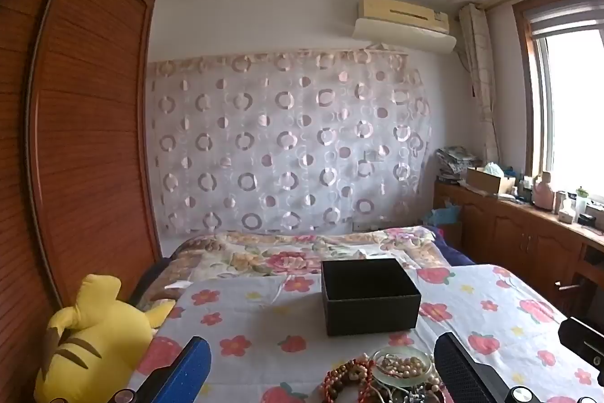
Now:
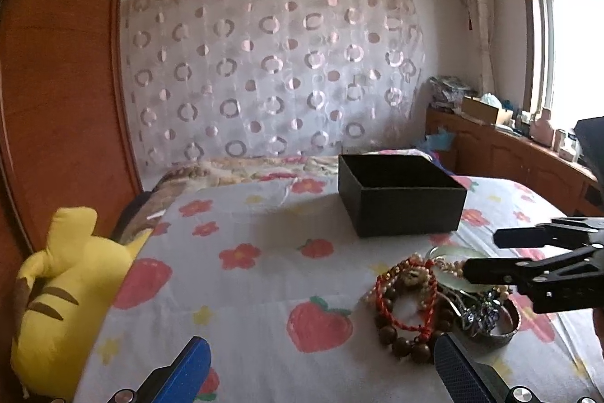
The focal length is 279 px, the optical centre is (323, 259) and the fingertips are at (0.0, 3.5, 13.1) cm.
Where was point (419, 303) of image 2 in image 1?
[359, 393]
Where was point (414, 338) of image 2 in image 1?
out of view
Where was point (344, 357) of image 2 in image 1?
out of view
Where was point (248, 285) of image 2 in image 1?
[238, 370]
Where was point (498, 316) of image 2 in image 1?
out of view
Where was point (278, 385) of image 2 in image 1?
out of view
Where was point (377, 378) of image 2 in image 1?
out of view
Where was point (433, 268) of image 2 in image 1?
[373, 368]
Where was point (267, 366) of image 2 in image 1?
out of view
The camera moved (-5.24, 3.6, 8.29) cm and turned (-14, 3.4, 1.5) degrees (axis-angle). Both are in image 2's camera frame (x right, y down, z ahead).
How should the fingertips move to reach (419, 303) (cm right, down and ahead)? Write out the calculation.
Match in image 1: (359, 393)
Lens distortion: significant, but it mostly cancels in the depth
With the camera's turn undone = (359, 393) rotated by (14, -3.4, -1.5) degrees = (342, 315)
Shift in x = 342 - 419 = -77 px
Pixels from centre = 342 - 323 = 19 px
Depth = (focal length * move right - pixels from centre * move ahead) / shift = (279 * (-5.24) - 19 * 8.29) / (-77) = (-1461.96 - 157.51) / (-77) = -1619.47 / (-77) = 21.0 cm
Right of the camera ≈ 7.6 cm
Down from the camera ≈ 3.5 cm
From the fingertips = (right, down, depth) - fingertips = (7.6, 3.5, 21.0) - (0.0, 3.5, 13.1) = (7.6, 0.0, 7.9) cm
If I closed now, would that point be between the fingertips? no
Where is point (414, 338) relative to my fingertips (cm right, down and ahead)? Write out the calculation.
Match in image 1: out of view, so can't triangulate
Depth by eye ≈ 18.4 cm
Right of the camera ≈ 6.5 cm
Down from the camera ≈ 5.7 cm
From the fingertips = (right, down, depth) - fingertips = (6.5, 5.7, 18.4) - (0.0, 3.5, 13.1) = (6.5, 2.2, 5.3) cm
If I closed now, would that point be between the fingertips? no
